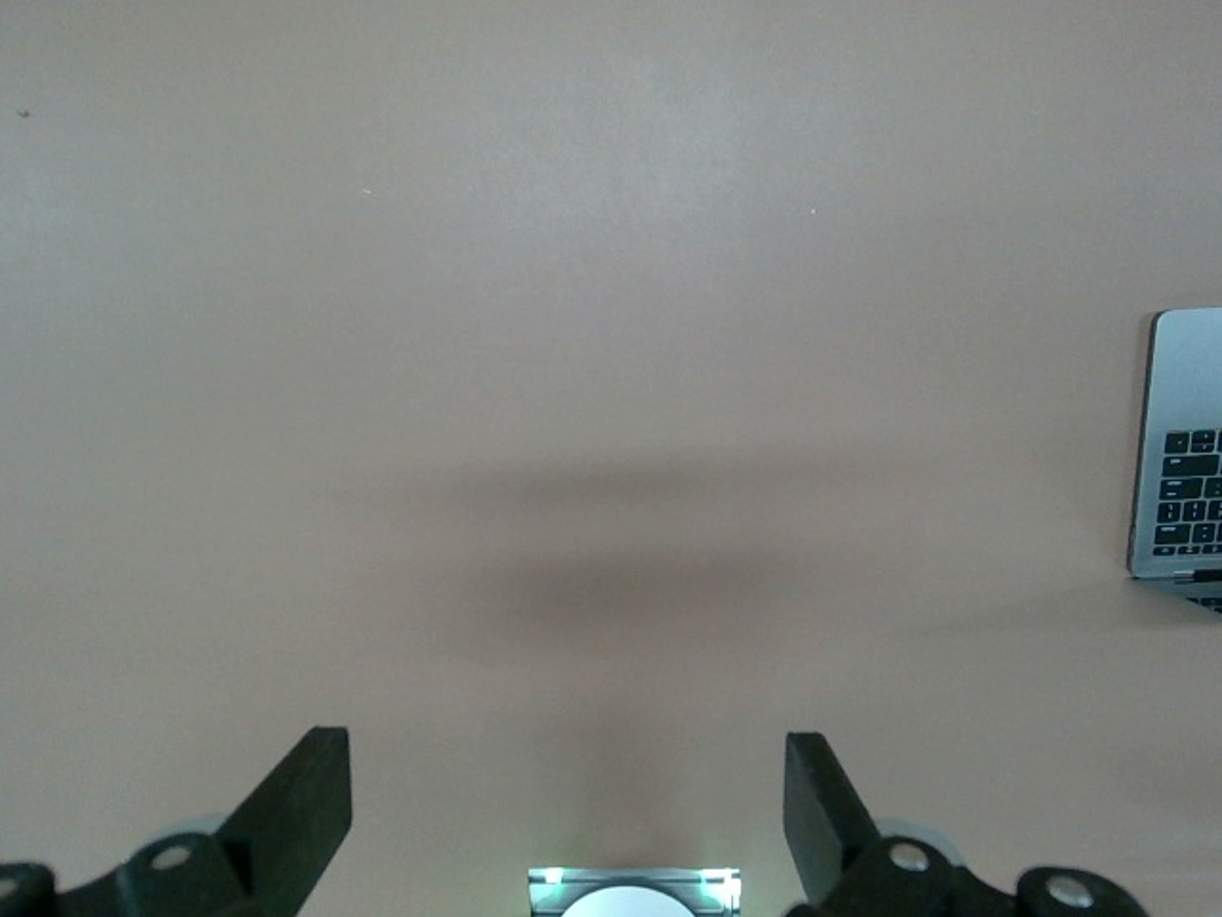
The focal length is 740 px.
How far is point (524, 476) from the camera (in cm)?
58.8
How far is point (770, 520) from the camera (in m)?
0.589
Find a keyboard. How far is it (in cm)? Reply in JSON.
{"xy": [1190, 488], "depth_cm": 56.8}
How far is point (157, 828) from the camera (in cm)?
67.4
